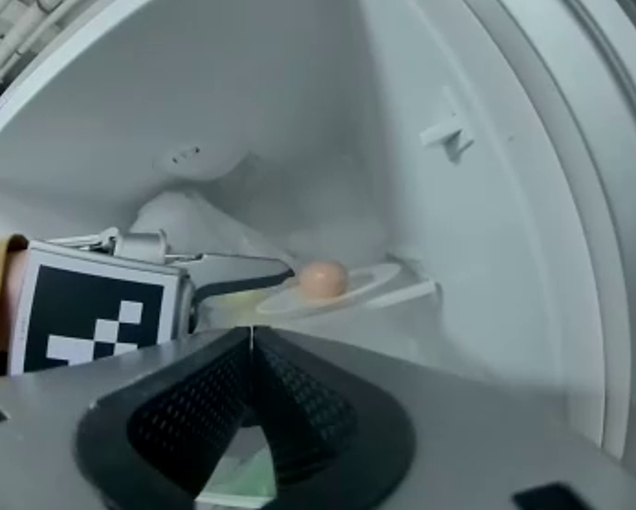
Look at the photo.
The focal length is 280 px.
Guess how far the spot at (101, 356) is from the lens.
About 71 millimetres from the camera.
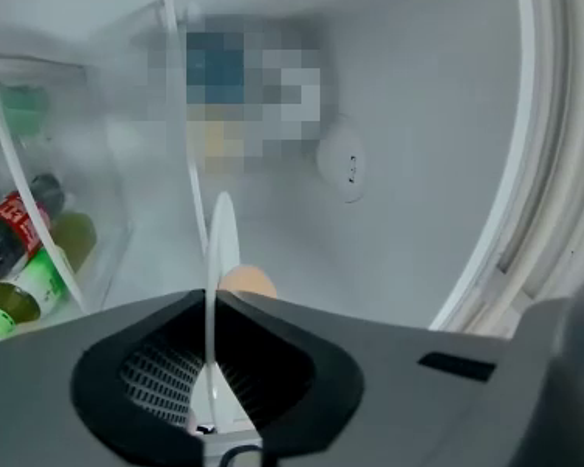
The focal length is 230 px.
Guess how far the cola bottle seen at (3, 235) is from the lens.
About 166 millimetres from the camera.
